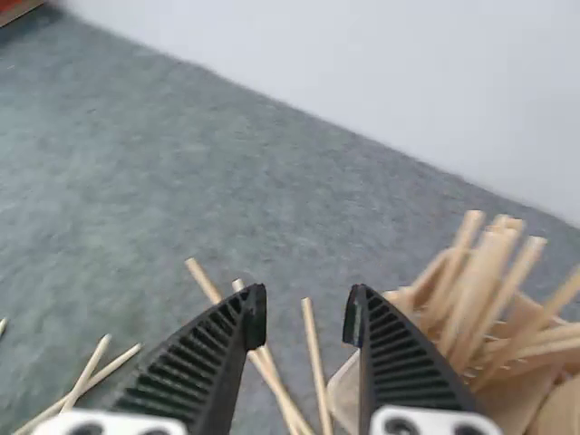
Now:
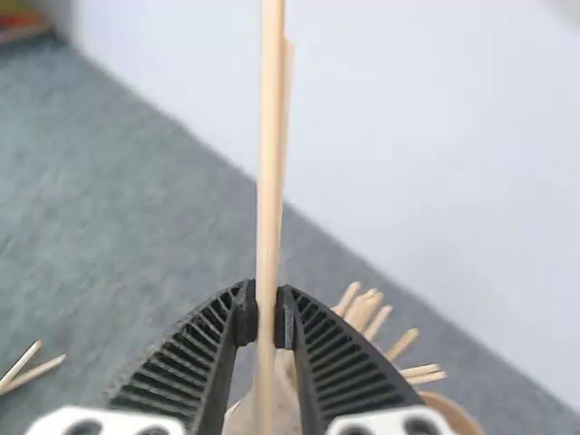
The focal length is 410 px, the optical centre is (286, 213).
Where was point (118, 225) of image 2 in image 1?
[163, 193]
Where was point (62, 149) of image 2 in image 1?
[85, 125]
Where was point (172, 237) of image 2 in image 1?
[225, 194]
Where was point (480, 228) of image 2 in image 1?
out of view
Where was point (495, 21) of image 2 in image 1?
out of view
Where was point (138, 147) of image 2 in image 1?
[164, 103]
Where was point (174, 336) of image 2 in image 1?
on the gripper
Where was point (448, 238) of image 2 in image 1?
out of view
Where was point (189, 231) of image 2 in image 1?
[243, 183]
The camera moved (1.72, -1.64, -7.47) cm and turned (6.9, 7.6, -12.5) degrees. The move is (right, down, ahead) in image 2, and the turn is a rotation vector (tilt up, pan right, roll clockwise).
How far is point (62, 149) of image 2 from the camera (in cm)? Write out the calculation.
In image 1: (85, 125)
Lens distortion: small
Without the rotation = (85, 125) rotated by (-6.9, -7.6, 12.5) degrees = (40, 122)
Parallax in y = 122 − 149 = -27 px
Pixels from centre = 122 − 213 = -91 px
Depth = (focal length × move down − pixels from centre × move ahead) ÷ parallax = (410 × (-1.64) − (-91) × (-7.47)) ÷ (-27) = (-672.4 − 679.77) ÷ (-27) = -1352.17 ÷ (-27) = 50.1 cm
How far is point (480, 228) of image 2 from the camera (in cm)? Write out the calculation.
In image 1: out of view, so can't triangulate
Depth ≈ 44.3 cm
